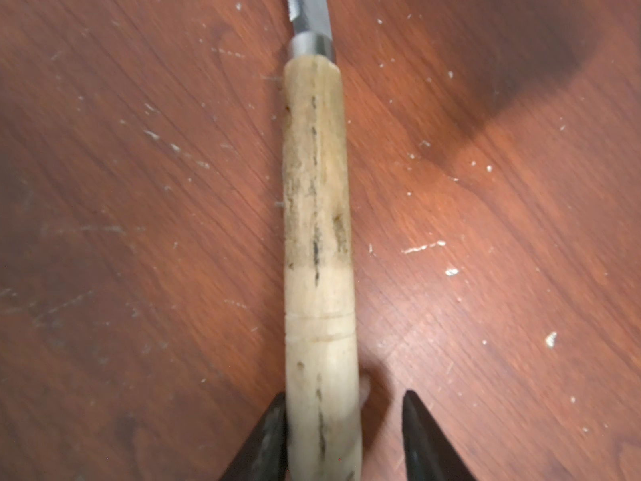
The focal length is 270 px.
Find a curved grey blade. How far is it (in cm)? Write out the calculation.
Position in the image: (310, 19)
Endpoints: (290, 20), (329, 20)
Apparent size = 329 - 290 = 39 px
Real size ≈ 1.4 cm
Depth = focal length × real size / apparent size = 270 × 1.4 / 39 = 9.7 cm
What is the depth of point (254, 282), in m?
0.10
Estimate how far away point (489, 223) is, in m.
0.12
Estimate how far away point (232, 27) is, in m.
0.10
